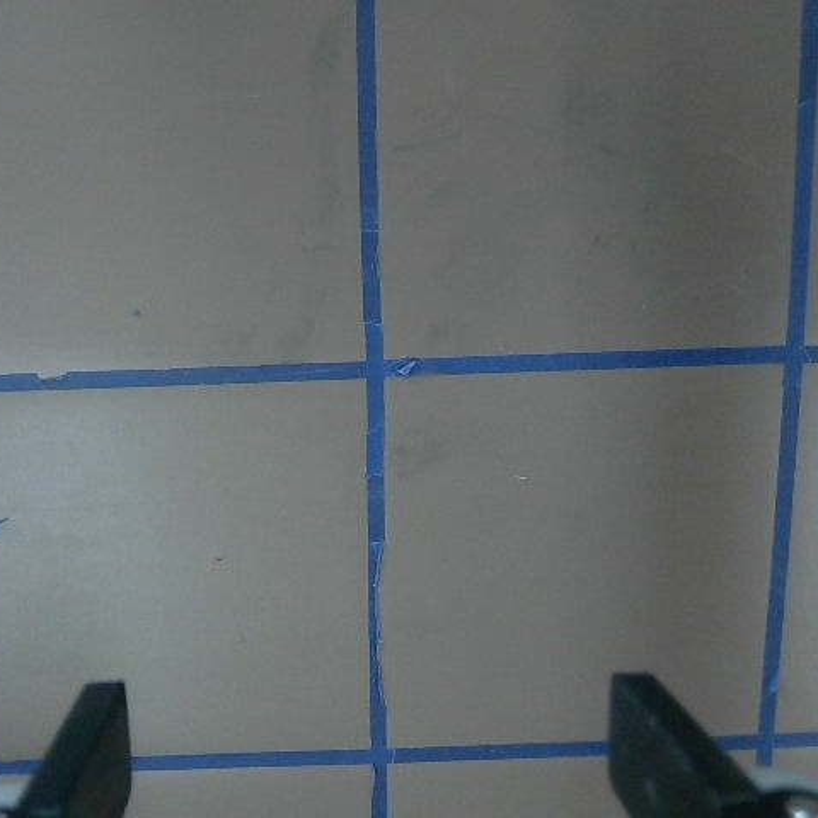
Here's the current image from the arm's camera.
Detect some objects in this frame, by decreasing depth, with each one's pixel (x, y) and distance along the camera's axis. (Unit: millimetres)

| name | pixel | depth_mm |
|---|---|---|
| blue tape | [336, 757] | 483 |
| blue tape | [573, 748] | 482 |
| blue tape | [738, 742] | 481 |
| blue tape | [760, 355] | 444 |
| blue tape | [370, 324] | 442 |

